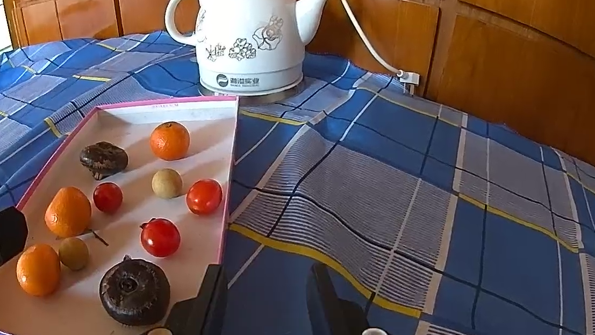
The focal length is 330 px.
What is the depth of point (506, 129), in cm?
41.0
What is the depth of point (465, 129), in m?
0.393
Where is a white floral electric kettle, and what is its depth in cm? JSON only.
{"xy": [250, 37], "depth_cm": 36.6}
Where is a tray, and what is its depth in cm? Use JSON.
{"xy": [71, 318], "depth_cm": 18.5}
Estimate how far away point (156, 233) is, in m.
0.220
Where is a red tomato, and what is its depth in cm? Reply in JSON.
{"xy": [206, 194], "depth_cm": 25.4}
